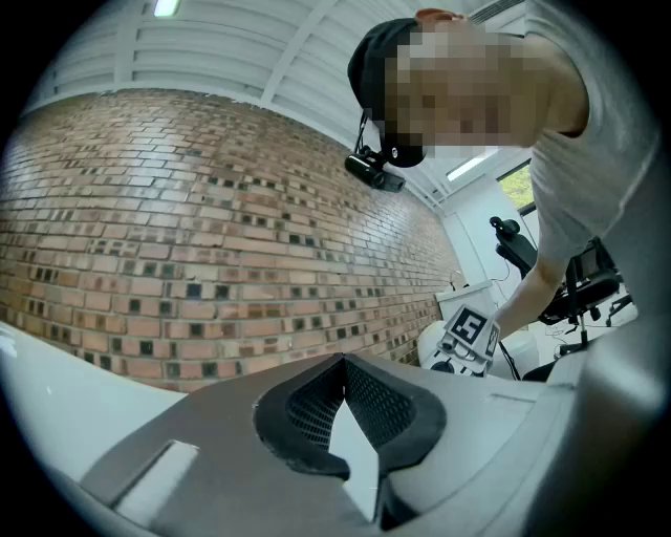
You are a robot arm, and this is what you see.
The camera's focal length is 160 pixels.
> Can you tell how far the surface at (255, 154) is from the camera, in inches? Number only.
28.4
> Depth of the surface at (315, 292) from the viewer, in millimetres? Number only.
644
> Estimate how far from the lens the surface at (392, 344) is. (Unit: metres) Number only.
0.788
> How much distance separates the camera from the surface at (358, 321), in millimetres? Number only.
716
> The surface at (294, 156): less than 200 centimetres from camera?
Yep
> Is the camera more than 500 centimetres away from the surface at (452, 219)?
Nope
